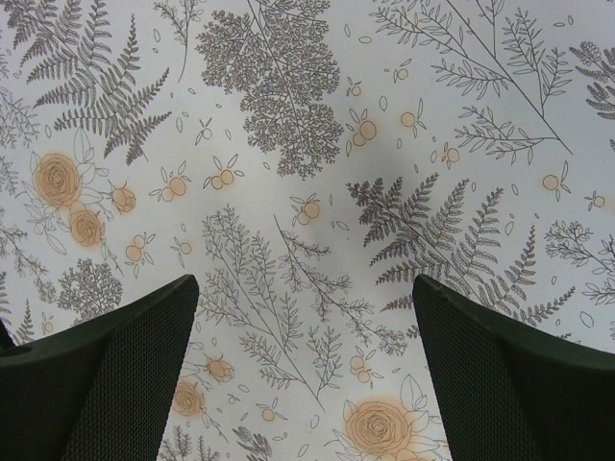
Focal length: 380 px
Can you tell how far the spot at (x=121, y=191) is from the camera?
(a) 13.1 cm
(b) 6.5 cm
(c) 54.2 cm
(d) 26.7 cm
d
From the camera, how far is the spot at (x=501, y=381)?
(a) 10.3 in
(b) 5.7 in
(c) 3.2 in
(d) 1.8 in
c
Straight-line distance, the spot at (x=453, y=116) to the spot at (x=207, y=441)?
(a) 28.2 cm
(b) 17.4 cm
a
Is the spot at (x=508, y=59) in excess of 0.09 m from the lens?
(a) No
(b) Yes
b
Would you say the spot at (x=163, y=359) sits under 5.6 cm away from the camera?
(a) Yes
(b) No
b
